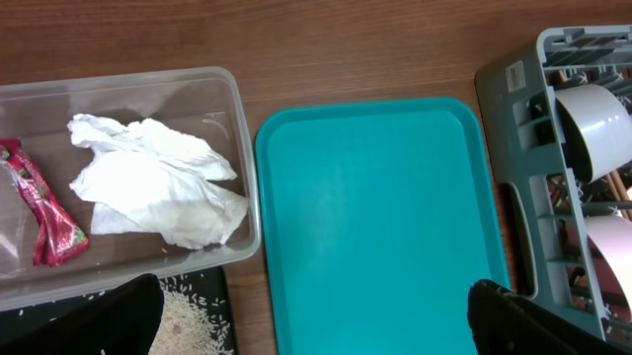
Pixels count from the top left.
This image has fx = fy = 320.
[INFO] the red sauce packet camera range: 332 millimeters
[INFO] fingertip-to-red sauce packet lateral offset: 265 millimeters to the left
